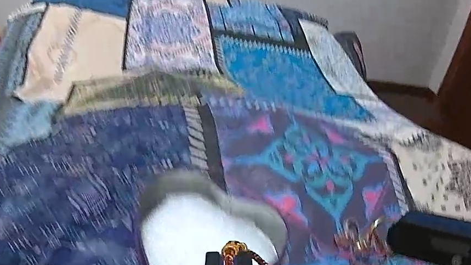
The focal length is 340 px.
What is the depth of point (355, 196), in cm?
29.8
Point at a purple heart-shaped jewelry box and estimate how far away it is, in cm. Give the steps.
Position in the image: (210, 233)
Edges: (139, 244), (268, 205)
Size in the image = √((268 − 139)² + (244 − 205)²) = 135 px
True size ≈ 9.2 cm
Distance = focal length × true size / size in the image = 340 × 9.2 / 135 = 23.2 cm
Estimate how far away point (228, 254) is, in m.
0.118
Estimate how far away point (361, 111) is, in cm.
58.6
